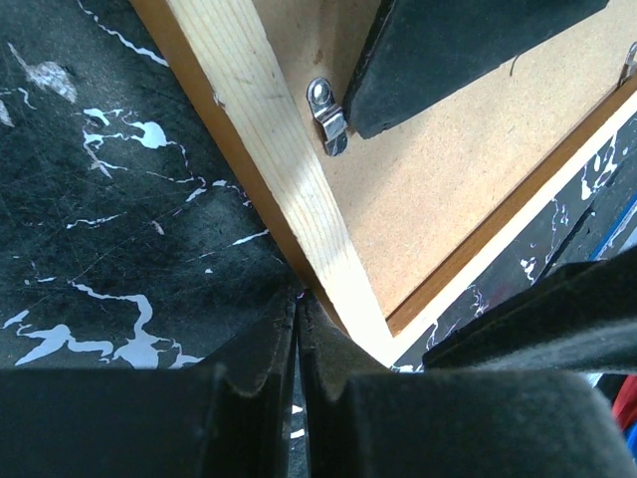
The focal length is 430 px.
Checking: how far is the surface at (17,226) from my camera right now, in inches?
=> That's 3.4 inches.
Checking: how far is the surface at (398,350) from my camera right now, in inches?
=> That's 7.0 inches.
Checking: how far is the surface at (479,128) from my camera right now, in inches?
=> That's 6.4 inches.
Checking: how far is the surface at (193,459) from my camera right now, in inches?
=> That's 1.2 inches.
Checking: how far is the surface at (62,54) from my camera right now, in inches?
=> That's 3.1 inches.
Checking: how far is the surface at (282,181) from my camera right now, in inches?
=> That's 4.0 inches.
